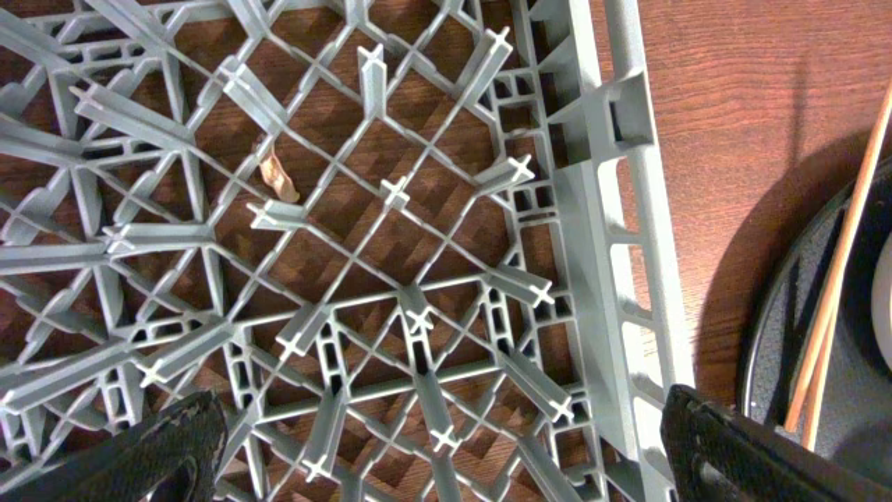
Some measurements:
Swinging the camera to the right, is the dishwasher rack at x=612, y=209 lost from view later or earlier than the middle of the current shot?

Later.

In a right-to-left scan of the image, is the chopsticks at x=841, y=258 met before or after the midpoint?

Before.

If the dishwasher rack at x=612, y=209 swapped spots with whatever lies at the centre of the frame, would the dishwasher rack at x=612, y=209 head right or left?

Left.

